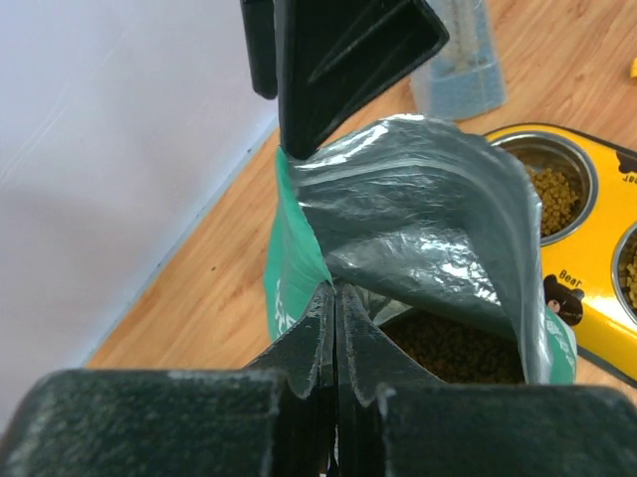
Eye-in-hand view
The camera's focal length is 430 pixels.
Question: Is the bag near (428, 219) nearer than 520 millimetres to the camera or not? Return a boolean.
Answer: true

Question: What's farther from the viewpoint: point (475, 456) or point (364, 116)?
Answer: point (364, 116)

Question: Out of point (354, 314) and point (531, 62), which is closer in?
Answer: point (354, 314)

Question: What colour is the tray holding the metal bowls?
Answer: yellow with black trim

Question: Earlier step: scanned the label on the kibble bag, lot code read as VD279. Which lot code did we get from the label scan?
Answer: The label scan gave lot code VD279.

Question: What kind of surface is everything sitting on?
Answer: a wood-look floor

Question: How far are point (531, 62) and the bag near (428, 219) from each other? No need to be exact. Don't use digits.
Answer: four hundred thirty-nine millimetres

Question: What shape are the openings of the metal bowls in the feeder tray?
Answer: The bowl openings are round.

